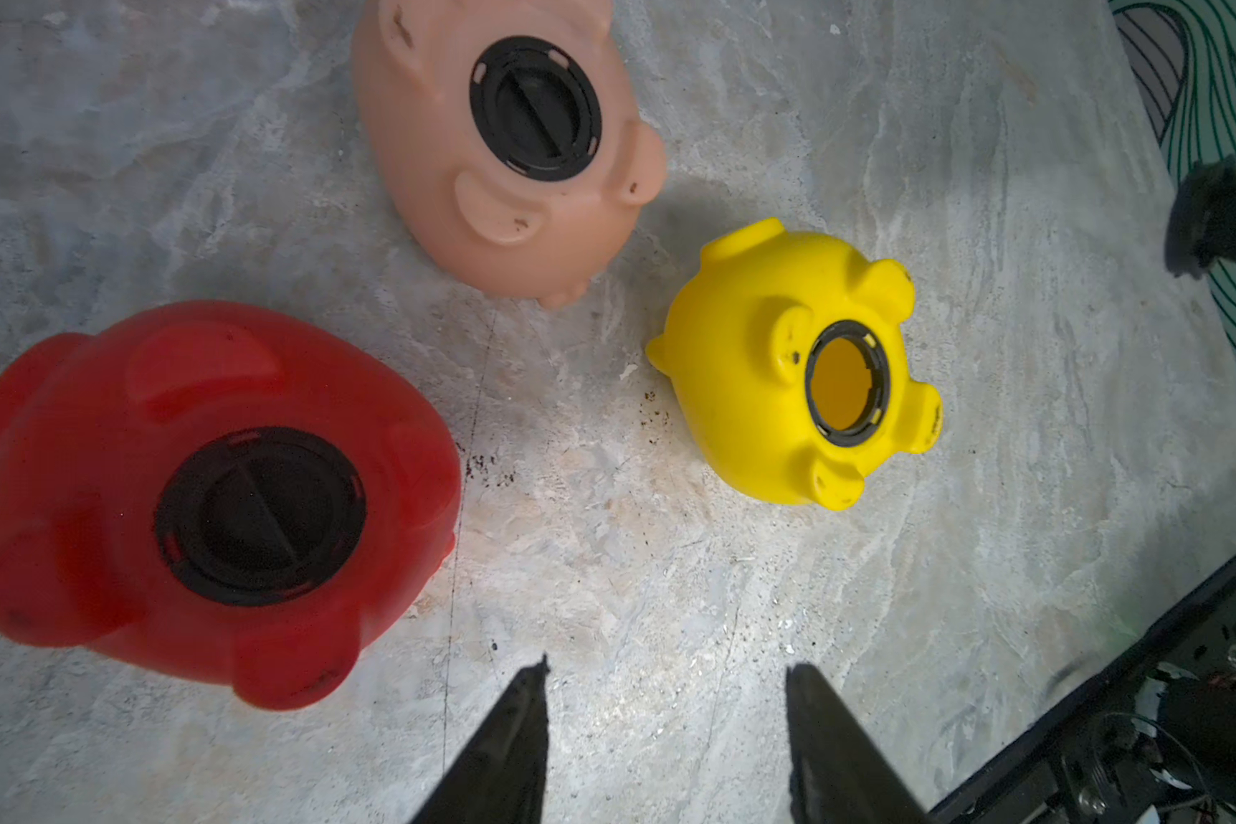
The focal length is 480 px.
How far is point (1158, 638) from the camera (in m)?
0.353
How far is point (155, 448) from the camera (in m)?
0.118
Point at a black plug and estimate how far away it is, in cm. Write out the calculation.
Position in the image: (263, 513)
Edges: (229, 435), (293, 598)
Size in the image = √((293 - 229)² + (598 - 435)²) = 175 px
Actual size ≈ 4.4 cm
Distance from the camera = focal length · actual size / size in the image = 480 · 4.4 / 175 = 12.1 cm
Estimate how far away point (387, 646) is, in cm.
21.5
